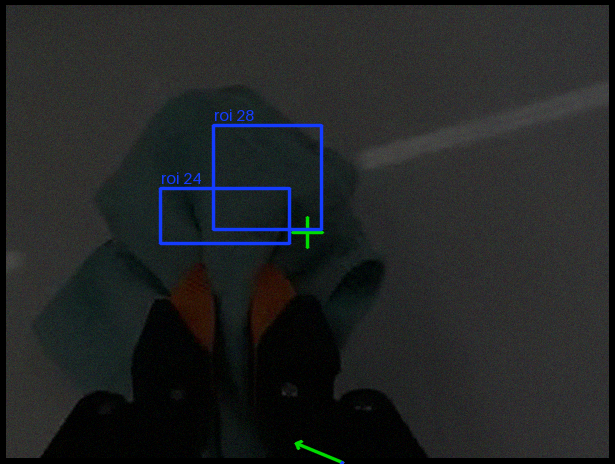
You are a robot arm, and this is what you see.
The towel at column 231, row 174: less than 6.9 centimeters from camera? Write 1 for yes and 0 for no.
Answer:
0
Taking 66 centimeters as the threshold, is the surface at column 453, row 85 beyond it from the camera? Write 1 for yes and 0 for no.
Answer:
0
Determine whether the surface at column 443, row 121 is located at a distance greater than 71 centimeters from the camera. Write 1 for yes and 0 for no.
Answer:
0
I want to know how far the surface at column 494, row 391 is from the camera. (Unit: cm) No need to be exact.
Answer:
26
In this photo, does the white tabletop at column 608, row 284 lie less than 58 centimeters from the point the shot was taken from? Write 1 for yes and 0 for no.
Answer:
1
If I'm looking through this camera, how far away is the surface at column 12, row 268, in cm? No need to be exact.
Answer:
27
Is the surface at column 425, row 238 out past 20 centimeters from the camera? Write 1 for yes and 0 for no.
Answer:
1
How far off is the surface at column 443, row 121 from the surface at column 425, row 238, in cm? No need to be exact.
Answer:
8
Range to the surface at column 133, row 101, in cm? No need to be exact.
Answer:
31
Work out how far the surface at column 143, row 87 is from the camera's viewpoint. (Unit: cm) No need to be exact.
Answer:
32
